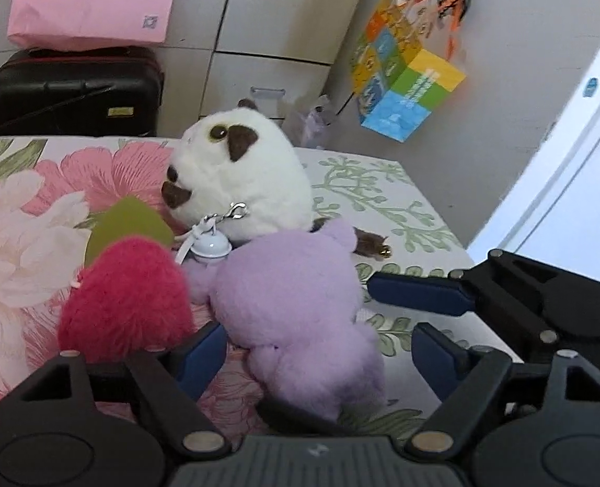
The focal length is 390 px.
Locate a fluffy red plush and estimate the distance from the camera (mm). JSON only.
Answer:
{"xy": [128, 297], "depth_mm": 129}

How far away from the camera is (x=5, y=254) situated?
0.167 m

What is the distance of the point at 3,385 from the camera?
124 millimetres

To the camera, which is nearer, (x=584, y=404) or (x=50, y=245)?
(x=584, y=404)

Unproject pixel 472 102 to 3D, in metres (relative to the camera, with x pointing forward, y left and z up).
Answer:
(0.613, -0.304, 0.251)

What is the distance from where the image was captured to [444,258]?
0.967 ft

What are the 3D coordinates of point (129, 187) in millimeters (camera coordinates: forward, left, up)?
(232, 110, 35)

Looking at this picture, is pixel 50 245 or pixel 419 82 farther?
pixel 419 82

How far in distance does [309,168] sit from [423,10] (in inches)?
20.90

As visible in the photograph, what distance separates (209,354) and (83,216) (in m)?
0.135

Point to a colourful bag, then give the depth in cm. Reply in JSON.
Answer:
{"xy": [405, 78], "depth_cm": 61.2}

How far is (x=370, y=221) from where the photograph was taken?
0.963ft

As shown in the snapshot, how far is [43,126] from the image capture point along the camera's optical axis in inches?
22.53

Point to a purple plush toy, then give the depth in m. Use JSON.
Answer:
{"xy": [290, 302], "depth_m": 0.165}

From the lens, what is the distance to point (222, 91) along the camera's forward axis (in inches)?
37.06

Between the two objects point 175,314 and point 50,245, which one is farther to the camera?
point 50,245

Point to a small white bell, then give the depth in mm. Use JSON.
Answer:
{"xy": [212, 250], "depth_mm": 185}

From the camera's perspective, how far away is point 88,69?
580 millimetres

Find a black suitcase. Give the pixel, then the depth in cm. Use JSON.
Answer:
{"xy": [76, 93], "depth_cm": 56.7}

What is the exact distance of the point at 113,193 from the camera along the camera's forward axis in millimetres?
225

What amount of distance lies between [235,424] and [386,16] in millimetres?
771

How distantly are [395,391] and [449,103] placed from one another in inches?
24.53
